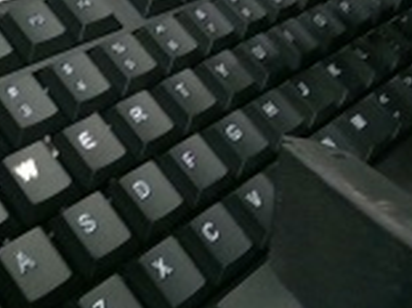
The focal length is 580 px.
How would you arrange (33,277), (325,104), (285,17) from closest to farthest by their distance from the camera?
(33,277) < (325,104) < (285,17)

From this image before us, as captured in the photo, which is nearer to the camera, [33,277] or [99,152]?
[33,277]

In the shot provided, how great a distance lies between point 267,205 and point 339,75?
0.07 meters

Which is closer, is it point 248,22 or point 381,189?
point 381,189

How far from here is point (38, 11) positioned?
163 millimetres

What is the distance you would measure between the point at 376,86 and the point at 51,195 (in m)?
0.14

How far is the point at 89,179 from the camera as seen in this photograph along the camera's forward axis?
146 mm

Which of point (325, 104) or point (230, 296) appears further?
point (325, 104)

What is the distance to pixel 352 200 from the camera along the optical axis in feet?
0.28

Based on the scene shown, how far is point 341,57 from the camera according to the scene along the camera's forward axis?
21.9cm

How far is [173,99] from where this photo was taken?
0.17m

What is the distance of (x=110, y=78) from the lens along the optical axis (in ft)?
0.55

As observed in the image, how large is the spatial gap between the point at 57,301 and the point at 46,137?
4.5 centimetres

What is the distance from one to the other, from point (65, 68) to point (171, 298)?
0.07 meters

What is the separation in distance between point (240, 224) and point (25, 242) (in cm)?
6.1

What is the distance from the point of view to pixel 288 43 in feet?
0.69

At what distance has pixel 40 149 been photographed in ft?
0.46

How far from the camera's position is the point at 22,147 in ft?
0.47

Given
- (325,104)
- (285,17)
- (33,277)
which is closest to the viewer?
(33,277)

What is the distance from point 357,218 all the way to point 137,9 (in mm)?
126

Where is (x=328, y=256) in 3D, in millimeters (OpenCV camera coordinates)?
(17, 15, 89)

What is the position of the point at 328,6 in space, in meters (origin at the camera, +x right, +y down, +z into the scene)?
(0.045, -0.056, 0.233)

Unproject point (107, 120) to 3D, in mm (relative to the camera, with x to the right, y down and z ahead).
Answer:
(-28, -9, 161)
